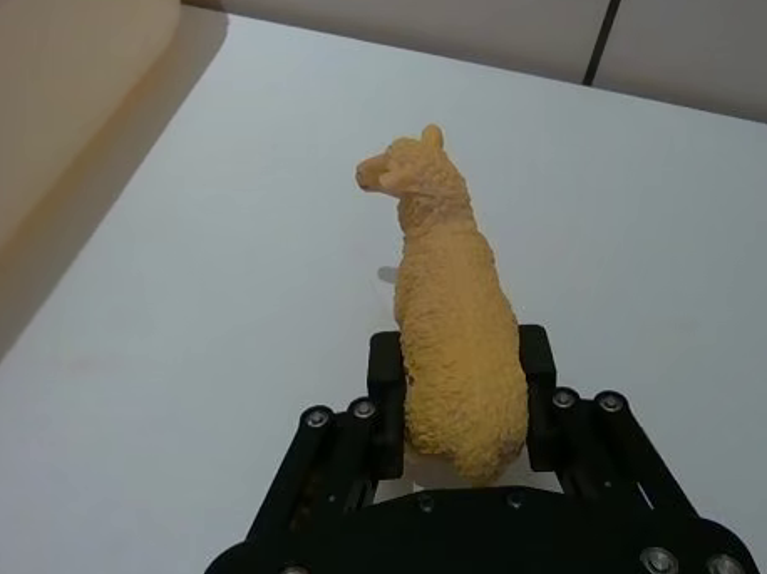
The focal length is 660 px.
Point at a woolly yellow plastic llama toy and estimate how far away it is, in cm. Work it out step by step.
Location: (446, 280)
Edges: (396, 316), (506, 296)
Apparent size = √((506 - 396)² + (316 - 296)²) = 112 px
True size ≈ 2.8 cm
Distance = focal length × true size / apparent size = 660 × 2.8 / 112 = 16.5 cm
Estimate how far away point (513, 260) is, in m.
0.229
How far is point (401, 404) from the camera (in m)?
0.154
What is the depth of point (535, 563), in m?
0.099
